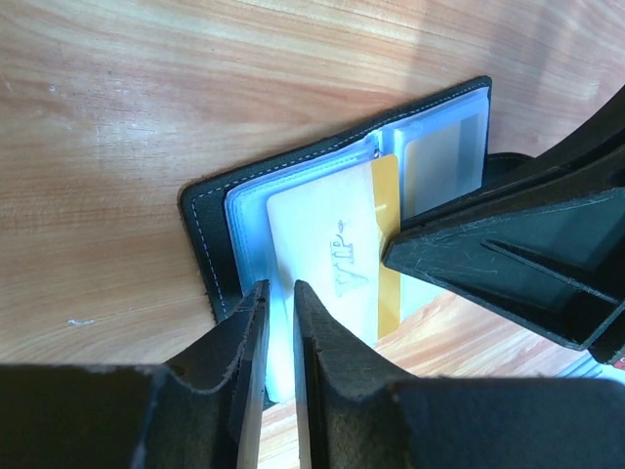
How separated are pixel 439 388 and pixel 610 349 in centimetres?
15.9

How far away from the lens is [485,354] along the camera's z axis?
1.097ft

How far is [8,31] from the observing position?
0.085m

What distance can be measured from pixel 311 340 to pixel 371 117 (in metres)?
0.102

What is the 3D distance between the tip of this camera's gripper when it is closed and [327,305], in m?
0.026

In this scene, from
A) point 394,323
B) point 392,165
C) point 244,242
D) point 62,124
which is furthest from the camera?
point 394,323

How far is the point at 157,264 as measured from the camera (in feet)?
0.414

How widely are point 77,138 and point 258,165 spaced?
2.09 inches

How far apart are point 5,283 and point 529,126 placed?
0.849 ft

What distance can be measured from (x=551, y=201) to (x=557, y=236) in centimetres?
1.7

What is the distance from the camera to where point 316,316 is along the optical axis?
10.7 centimetres

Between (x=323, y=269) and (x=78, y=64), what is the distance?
0.101 metres

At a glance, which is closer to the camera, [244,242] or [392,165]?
[244,242]

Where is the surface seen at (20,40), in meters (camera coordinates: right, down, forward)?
(-0.063, -0.042, 0.087)

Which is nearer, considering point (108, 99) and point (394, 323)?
point (108, 99)

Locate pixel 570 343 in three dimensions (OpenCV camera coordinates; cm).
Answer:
(9.6, 4.0, 16.2)

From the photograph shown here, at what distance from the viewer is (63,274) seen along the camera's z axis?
0.109 metres

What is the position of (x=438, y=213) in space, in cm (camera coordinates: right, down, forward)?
(4.9, -0.8, 16.8)

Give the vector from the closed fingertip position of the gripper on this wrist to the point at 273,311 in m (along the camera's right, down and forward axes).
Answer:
(-0.002, 0.009, 0.005)

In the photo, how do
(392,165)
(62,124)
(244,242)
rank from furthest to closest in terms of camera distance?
1. (392,165)
2. (244,242)
3. (62,124)

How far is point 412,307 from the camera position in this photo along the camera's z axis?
205 mm

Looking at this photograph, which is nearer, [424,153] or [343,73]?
[343,73]

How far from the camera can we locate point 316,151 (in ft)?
0.474

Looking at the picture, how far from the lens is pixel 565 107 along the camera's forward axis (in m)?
0.270

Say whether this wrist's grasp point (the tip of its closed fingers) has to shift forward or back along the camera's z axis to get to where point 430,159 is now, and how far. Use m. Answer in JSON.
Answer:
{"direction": "forward", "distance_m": 0.030}

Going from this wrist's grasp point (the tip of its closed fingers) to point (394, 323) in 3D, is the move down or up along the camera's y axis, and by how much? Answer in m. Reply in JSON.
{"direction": "down", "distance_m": 0.022}

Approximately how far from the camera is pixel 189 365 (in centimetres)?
7.4
